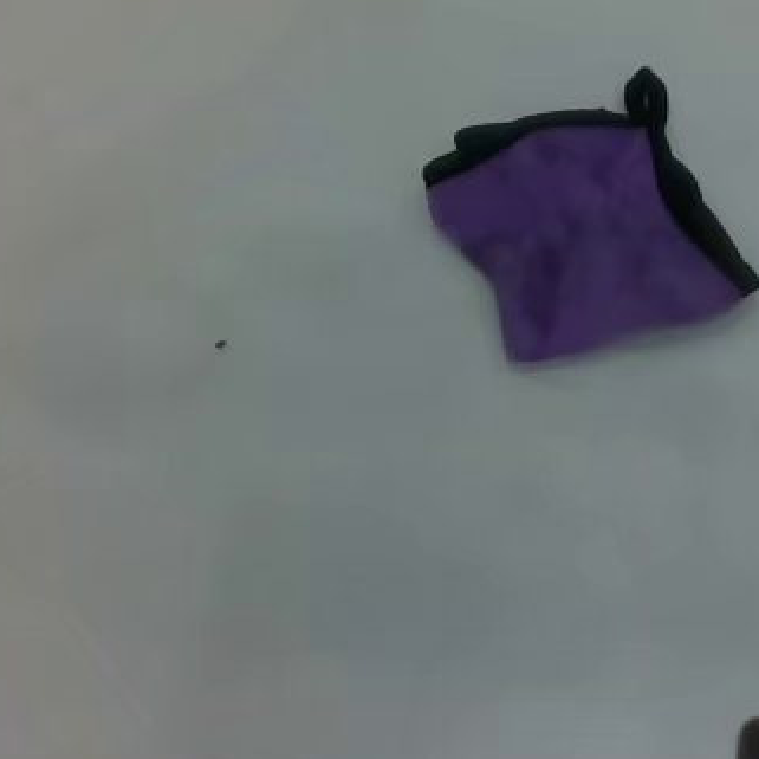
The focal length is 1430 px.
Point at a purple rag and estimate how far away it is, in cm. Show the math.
Location: (589, 230)
Edge pixels: (485, 274), (688, 174)
Apparent size = sqrt((688 - 485)**2 + (274 - 174)**2) = 226 px
True size ~ 9.7 cm
Depth = focal length * true size / apparent size = 1430 * 9.7 / 226 = 61.4 cm
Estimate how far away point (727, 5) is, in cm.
67.3
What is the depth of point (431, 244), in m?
0.61
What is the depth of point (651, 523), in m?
0.53
